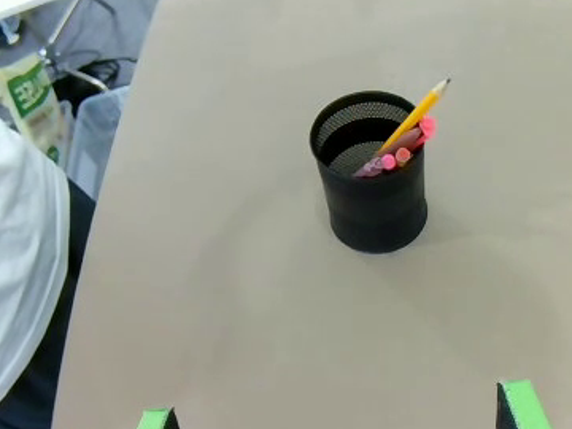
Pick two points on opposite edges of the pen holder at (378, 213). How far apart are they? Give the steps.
Physical span ≈ 12.5 cm
Edges: (353, 94), (392, 249)
Apparent span = √((392 - 353)² + (249 - 94)²) = 160 px
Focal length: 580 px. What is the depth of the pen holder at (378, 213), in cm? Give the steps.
Depth = focal length × physical span / apparent span = 580 × 12.5 / 160 = 45.3 cm
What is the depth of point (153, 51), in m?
0.650
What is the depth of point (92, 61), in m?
2.276
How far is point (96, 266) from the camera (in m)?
0.501
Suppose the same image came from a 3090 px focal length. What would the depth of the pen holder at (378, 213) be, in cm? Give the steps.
Depth = focal length × physical span / apparent span = 3090 × 12.5 / 160 = 241.4 cm
